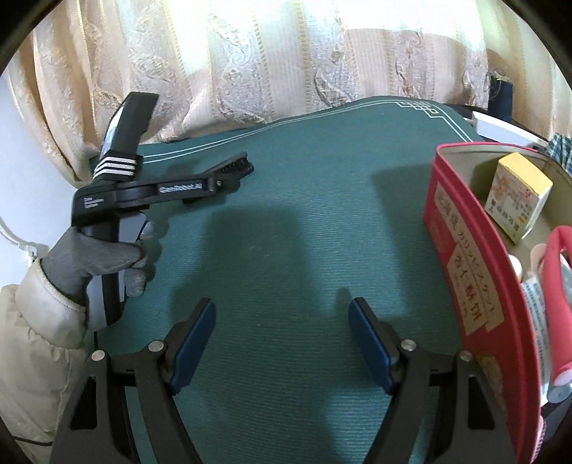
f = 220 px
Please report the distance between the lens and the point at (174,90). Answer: 30.0 cm
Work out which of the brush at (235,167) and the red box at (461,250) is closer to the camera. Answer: the red box
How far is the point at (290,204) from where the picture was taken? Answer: 20.3 cm
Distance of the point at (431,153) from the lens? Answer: 19.4 cm
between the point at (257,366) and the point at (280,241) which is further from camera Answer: the point at (280,241)
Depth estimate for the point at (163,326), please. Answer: 15.5 cm
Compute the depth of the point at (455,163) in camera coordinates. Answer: 11.4 cm
